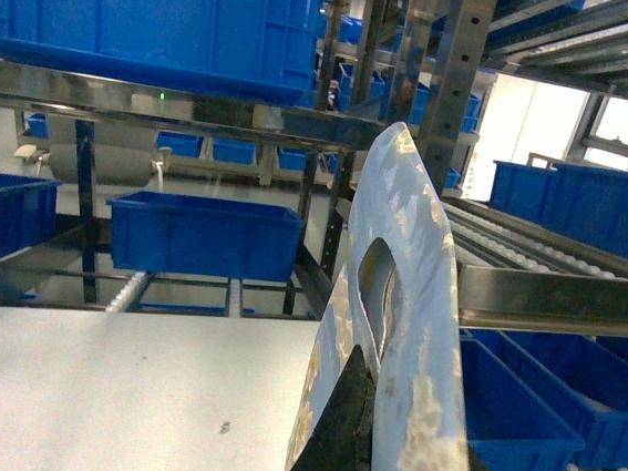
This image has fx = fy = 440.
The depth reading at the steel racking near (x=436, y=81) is 68.0 cm.
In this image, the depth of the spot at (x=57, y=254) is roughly 112.9 cm.
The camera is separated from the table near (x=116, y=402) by 54.0 cm.
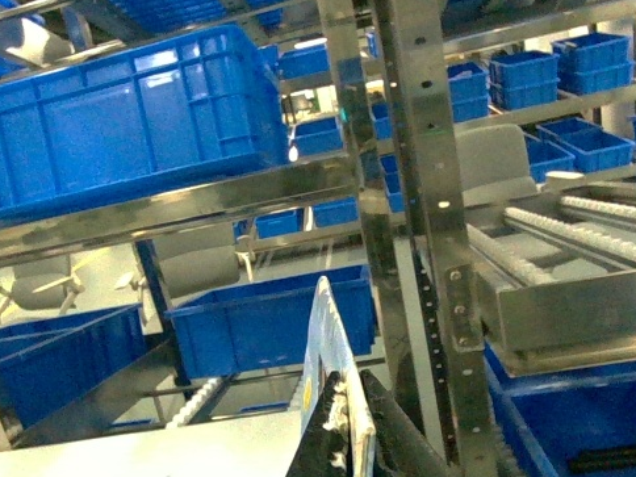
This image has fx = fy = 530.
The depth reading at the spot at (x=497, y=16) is 125.5 cm.
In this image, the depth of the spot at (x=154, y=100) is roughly 66.9 cm.
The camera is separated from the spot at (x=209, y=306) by 117.0 cm.
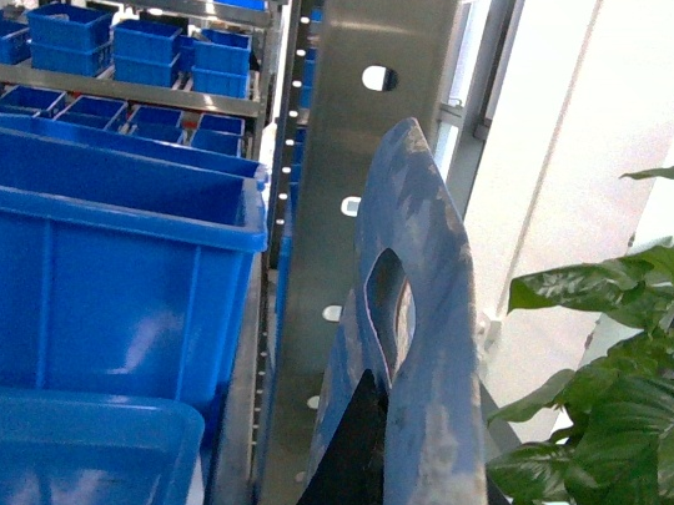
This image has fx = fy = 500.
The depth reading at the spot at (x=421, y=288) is 7.6 cm.
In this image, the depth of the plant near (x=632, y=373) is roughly 83.5 cm.
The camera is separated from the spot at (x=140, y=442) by 36.6 cm.
